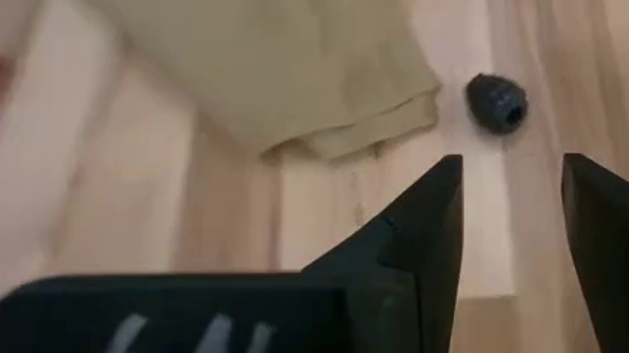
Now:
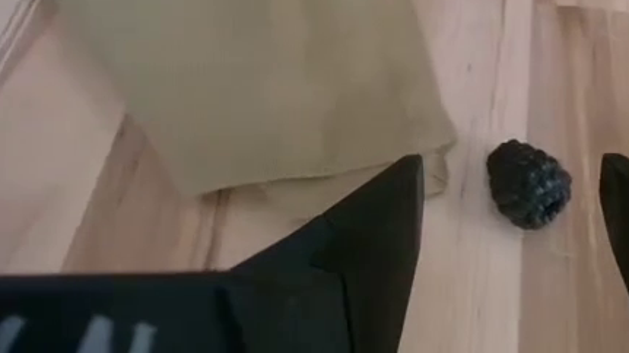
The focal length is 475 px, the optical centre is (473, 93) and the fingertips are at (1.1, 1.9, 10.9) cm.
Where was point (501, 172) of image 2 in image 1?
[476, 97]
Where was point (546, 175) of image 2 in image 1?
[504, 92]
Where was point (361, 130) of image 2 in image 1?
[368, 89]
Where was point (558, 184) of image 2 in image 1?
[514, 96]
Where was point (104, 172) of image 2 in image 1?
[189, 153]
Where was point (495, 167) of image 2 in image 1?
[471, 95]
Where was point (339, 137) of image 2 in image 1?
[353, 96]
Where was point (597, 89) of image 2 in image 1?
[543, 26]
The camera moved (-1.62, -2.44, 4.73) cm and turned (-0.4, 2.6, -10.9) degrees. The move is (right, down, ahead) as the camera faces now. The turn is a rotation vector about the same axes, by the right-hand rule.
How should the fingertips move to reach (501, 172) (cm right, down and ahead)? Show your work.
Match in image 1: (476, 97)
Lens distortion: small
Corrected for the turn = (476, 97) rotated by (0.4, -2.6, 10.9) degrees = (454, 92)
Shift in y = 92 - 172 = -80 px
Pixels from centre = 92 - 93 = -1 px
Depth = (focal length · move down - pixels from centre · move ahead) / shift = (475 · (-2.44) - (-1) · 4.73) / (-80) = (-1159 - (-4.73)) / (-80) = -1154.27 / (-80) = 14.4 cm
Right of the camera = (x - centre x) · depth / focal length = (501 - 473) · 14.4 / 475 = 0.8 cm
Down from the camera = (y - centre y) · depth / focal length = (172 - 93) · 14.4 / 475 = 2.4 cm
From the fingertips = (right, down, depth) - fingertips = (0.8, 2.4, 14.4) - (1.1, 1.9, 10.9) = (-0.3, 0.5, 3.5) cm
Between the fingers? no
